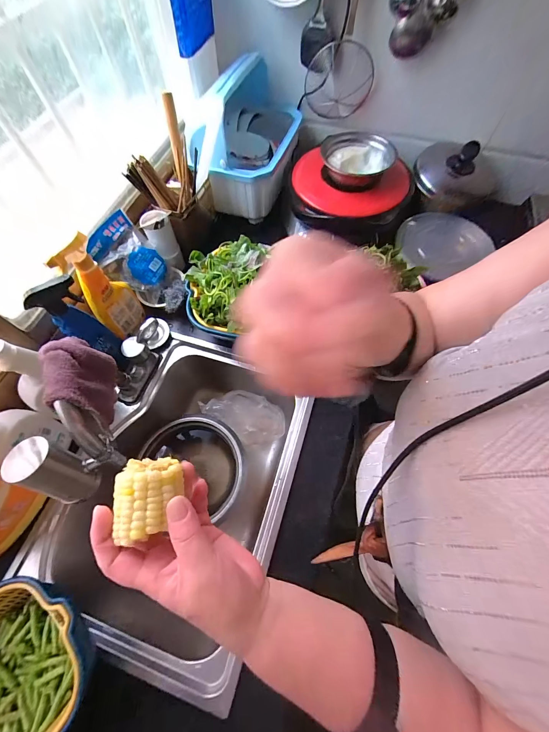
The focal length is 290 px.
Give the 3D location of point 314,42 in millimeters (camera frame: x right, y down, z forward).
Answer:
(95, -797, 730)

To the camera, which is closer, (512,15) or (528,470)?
(528,470)

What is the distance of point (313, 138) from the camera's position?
2.888 feet

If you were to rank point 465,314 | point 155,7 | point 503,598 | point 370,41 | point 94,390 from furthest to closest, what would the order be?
1. point 370,41
2. point 155,7
3. point 94,390
4. point 465,314
5. point 503,598

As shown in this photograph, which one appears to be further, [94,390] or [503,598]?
[94,390]

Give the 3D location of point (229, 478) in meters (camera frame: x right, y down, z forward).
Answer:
(-0.123, 0.298, 0.744)

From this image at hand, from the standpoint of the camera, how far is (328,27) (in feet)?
2.21

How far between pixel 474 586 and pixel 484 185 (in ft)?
3.17

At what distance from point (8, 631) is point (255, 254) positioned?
28.87 inches

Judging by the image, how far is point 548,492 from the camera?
175mm

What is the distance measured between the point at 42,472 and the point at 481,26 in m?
1.23

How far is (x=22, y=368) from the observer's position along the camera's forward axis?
43.7 cm

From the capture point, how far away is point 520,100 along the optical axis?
0.74m

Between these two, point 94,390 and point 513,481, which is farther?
point 94,390

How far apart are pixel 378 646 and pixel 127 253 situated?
0.76 m

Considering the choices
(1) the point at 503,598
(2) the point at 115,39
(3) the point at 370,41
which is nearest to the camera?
(1) the point at 503,598

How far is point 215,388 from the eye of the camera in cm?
79.8

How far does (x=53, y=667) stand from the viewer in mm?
385

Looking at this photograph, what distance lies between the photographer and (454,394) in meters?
0.24

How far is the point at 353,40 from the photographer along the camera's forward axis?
71.5cm

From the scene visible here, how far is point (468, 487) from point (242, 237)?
0.61 metres

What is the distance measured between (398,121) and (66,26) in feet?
2.80

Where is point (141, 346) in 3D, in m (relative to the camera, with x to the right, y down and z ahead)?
(-0.278, -0.039, 0.581)
